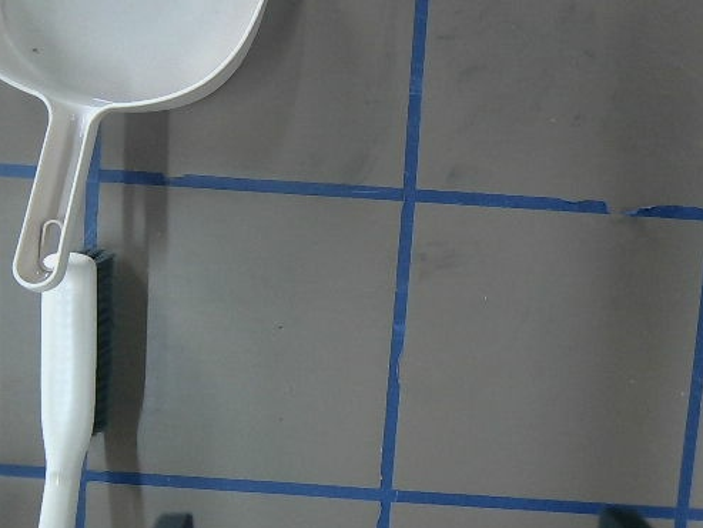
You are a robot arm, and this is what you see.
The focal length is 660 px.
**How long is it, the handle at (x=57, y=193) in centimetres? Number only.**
12.4

